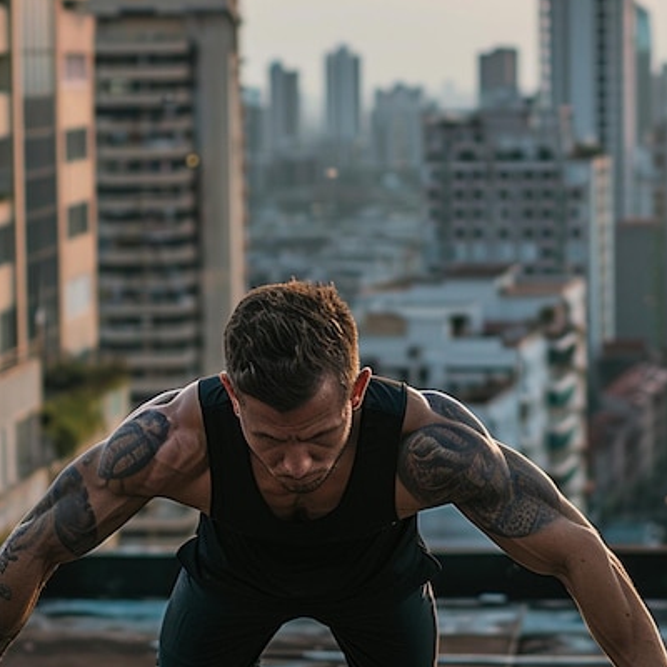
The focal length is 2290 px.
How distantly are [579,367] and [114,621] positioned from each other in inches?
2738

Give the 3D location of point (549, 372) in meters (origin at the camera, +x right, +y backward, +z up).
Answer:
(6.48, -68.78, -1.18)

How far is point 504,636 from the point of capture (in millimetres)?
6840

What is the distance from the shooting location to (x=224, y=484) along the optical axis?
11.1 ft

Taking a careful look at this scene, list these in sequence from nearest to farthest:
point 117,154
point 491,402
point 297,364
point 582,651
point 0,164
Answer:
point 297,364
point 582,651
point 0,164
point 491,402
point 117,154

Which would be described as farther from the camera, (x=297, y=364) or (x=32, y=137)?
(x=32, y=137)

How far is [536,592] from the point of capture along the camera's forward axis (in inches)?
291

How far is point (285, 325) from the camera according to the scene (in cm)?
296

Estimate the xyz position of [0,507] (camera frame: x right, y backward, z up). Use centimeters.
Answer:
(-441, -3029, -231)

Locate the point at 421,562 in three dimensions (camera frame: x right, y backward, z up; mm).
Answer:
(140, -3655, -366)

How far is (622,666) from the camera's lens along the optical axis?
126 inches

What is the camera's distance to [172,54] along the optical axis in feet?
219

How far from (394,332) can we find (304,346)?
58332mm

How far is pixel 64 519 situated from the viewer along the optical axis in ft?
11.0

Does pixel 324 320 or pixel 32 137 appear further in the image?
pixel 32 137

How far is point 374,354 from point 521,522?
5842cm

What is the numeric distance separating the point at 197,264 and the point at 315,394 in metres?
65.1

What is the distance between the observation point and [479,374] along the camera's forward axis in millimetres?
61270

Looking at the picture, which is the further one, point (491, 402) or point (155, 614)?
point (491, 402)

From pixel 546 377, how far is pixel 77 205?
2772 cm

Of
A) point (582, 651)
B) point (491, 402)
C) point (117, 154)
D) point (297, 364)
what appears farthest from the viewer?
point (117, 154)

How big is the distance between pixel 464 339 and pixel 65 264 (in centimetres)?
2148

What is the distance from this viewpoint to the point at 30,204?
3853 cm
